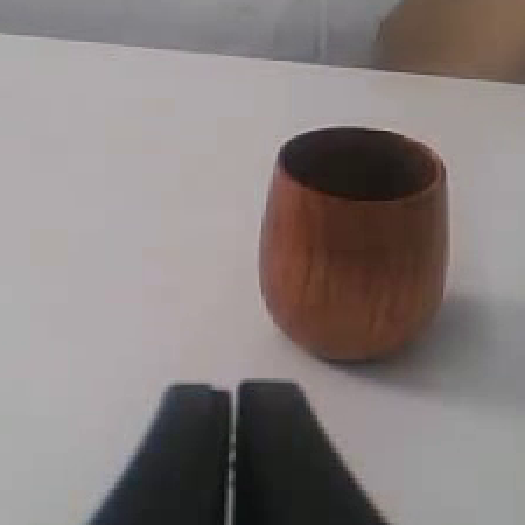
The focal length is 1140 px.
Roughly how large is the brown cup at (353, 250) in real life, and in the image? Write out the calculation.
True size ≈ 9.9 cm
Opposite edges: (353, 127), (353, 362)
Size in pixels = 362 - 127 = 235 px
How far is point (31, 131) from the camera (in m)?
0.65
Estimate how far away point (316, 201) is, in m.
0.42
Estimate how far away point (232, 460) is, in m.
0.10
